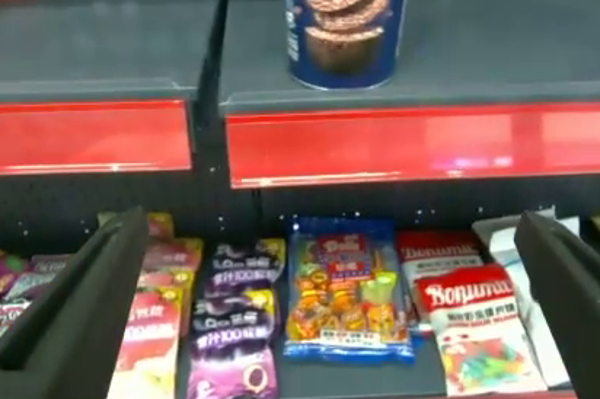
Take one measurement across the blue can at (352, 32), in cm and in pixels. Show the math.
True size ≈ 5.9 cm
Endpoints: (289, 32), (399, 32)
Size in the image = 399 - 289 = 110 px
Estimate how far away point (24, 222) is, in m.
0.75
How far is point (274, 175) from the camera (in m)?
0.27
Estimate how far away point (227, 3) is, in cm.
37.1
